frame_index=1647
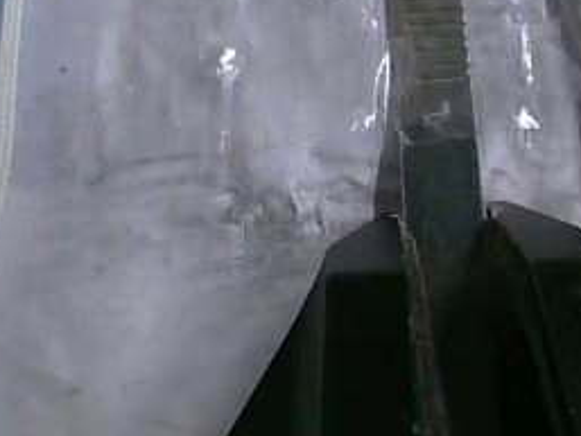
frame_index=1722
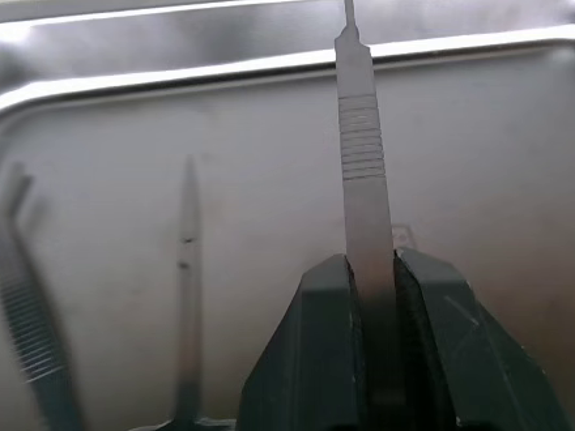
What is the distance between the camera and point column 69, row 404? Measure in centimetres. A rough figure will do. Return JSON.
{"estimate_cm": 14}

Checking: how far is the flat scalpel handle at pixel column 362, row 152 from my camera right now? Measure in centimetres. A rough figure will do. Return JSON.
{"estimate_cm": 10}

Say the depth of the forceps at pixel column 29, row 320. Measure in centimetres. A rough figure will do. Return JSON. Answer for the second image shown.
{"estimate_cm": 15}

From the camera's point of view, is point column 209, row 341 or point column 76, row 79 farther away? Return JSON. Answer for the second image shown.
{"estimate": "point column 76, row 79"}

